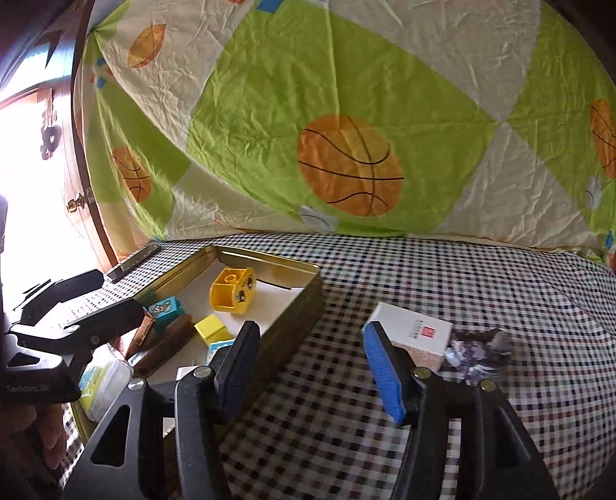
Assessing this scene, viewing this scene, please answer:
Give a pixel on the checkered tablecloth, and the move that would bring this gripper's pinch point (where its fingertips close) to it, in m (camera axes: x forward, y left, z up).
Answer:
(462,277), offset (0.141, -0.202, 0.020)

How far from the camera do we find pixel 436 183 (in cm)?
29.2

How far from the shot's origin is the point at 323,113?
0.283 meters

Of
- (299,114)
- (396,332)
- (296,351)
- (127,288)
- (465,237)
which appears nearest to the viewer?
(396,332)

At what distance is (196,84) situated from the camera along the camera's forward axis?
0.288 m

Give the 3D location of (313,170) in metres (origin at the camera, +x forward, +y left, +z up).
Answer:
(0.335, -0.004, 0.142)

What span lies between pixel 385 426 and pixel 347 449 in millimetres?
33

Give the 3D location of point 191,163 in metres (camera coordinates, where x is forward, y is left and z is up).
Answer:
(0.402, 0.240, 0.205)

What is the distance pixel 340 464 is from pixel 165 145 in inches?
22.97

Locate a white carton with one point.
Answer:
[414,331]

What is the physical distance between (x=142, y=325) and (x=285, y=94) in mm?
351

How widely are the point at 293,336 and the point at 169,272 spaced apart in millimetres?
200

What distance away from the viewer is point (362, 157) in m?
0.305

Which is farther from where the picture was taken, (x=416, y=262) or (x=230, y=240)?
(x=230, y=240)

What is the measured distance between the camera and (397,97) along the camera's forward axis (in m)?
0.244

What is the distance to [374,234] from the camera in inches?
15.22

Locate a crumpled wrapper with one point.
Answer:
[477,346]

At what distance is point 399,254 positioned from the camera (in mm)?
341

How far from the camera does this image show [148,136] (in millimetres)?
381

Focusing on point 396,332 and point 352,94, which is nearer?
point 396,332
